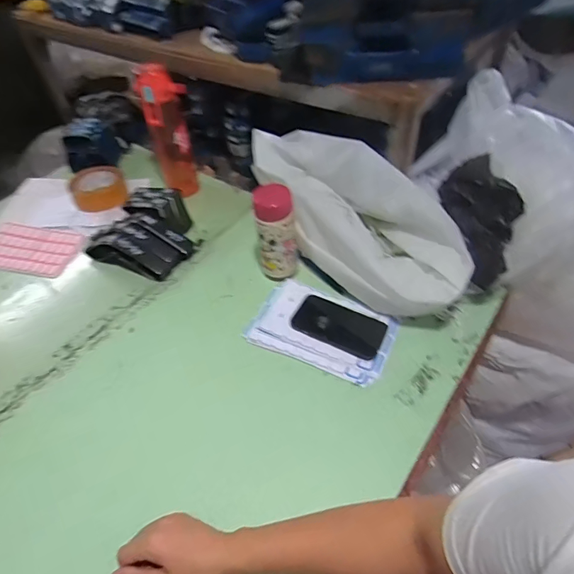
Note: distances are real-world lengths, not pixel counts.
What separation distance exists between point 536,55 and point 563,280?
1.368 meters

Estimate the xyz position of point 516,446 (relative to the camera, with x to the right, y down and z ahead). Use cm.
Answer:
(56.0, 38.9, 100.2)

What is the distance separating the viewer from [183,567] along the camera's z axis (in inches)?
16.87

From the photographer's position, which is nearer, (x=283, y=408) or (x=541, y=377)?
(x=283, y=408)

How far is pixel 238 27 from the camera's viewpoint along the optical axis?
27.03 inches

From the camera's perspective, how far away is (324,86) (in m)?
0.669

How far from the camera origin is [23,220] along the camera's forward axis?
2.977 feet

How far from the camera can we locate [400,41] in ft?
1.956

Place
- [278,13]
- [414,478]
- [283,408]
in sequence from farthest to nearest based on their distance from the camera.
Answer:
[278,13]
[283,408]
[414,478]

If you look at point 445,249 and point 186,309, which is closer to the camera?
point 445,249

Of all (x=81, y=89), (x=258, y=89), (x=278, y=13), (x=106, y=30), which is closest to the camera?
(x=278, y=13)

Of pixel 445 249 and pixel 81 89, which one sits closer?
pixel 445 249

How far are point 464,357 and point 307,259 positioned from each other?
1.033 feet

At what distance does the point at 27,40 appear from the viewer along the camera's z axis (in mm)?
1059

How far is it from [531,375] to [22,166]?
5.420ft

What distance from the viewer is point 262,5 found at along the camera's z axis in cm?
68.6

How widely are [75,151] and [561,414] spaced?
49.33 inches

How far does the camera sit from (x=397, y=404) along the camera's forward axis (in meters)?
0.578

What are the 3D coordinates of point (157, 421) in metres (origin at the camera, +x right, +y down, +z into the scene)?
(-0.180, 0.187, 0.573)

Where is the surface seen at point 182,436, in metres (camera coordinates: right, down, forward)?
(-0.144, 0.206, 0.564)

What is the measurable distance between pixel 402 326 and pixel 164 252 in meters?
0.445

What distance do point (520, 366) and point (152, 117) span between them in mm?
857

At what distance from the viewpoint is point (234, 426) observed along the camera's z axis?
575mm
